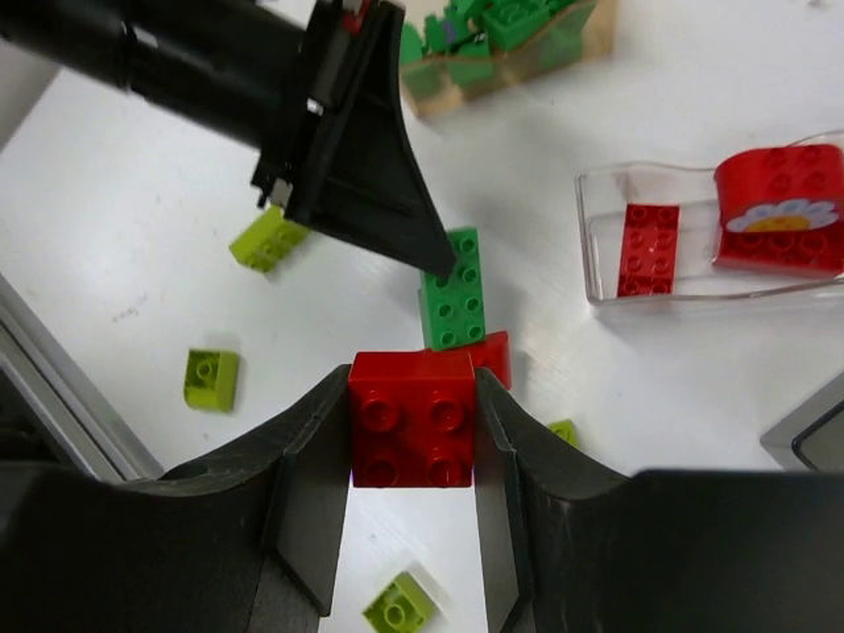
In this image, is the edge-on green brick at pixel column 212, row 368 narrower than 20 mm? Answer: no
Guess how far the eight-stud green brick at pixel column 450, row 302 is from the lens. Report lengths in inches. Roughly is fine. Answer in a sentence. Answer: The depth of the eight-stud green brick at pixel column 450, row 302 is 11 in.
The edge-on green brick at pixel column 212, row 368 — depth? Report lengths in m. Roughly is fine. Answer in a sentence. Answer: Relative to the camera, the edge-on green brick at pixel column 212, row 368 sits at a depth of 0.39 m.
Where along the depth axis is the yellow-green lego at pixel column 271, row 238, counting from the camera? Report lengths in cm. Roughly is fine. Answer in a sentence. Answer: The depth of the yellow-green lego at pixel column 271, row 238 is 39 cm.
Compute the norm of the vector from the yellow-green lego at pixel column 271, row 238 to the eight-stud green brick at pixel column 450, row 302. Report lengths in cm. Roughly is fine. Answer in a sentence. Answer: Taking depth into account, the yellow-green lego at pixel column 271, row 238 and the eight-stud green brick at pixel column 450, row 302 are 18 cm apart.
